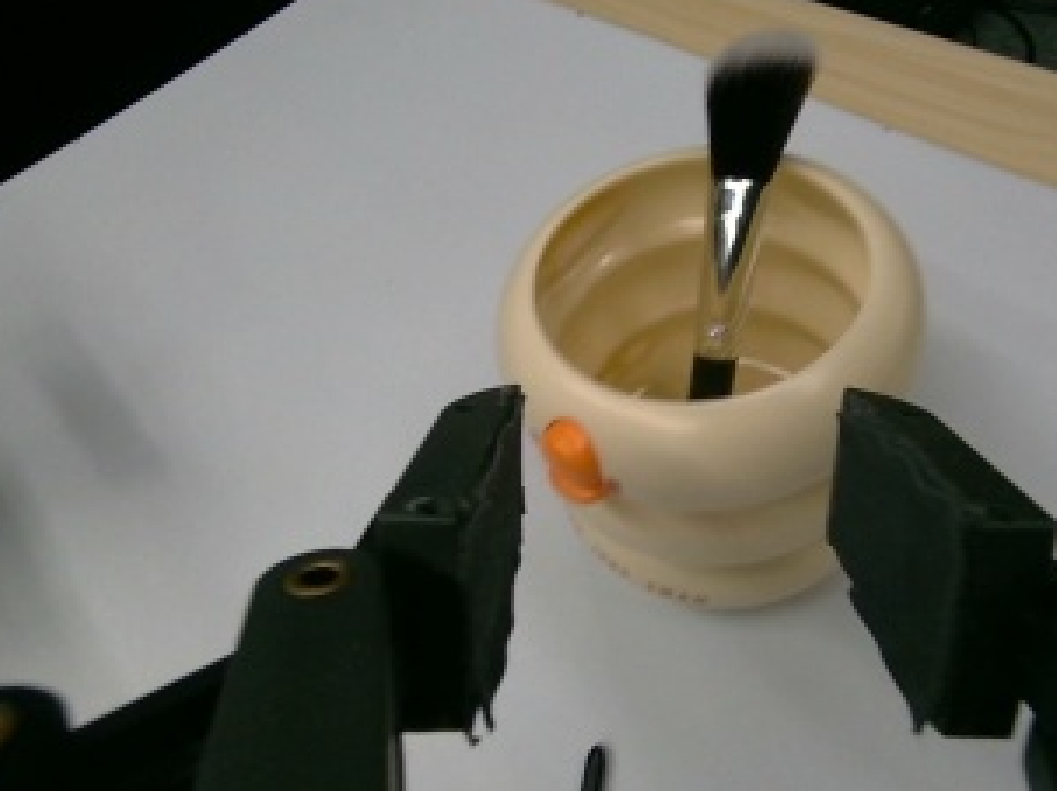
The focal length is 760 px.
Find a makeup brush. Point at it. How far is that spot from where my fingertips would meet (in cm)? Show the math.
Where the fingertips would meet: at (664, 446), depth ≈ 11.2 cm
Makeup brush: at (761, 71), depth ≈ 17.2 cm
Forward = object depth − fingertip depth = 17.2 − 11.2 = 6.0 cm
Right of the fingertips ≈ 2.7 cm
Down from the fingertips ≈ -8.1 cm
Straight-line distance = √(forward² + right² + down²) = √(6.0² + 2.7² + (-8.1)²) = 10.4 cm
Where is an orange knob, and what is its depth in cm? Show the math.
Pixel: (575, 477)
Edges: (555, 420), (586, 502)
Size in pixels = √((586 − 555)² + (502 − 420)²) = 88 px
Real size ≈ 2.0 cm
Distance = focal length × real size / size in pixels = 760 × 2.0 / 88 = 17.3 cm
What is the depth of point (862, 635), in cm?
21.0
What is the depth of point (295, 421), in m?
0.301
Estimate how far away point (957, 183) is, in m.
0.306
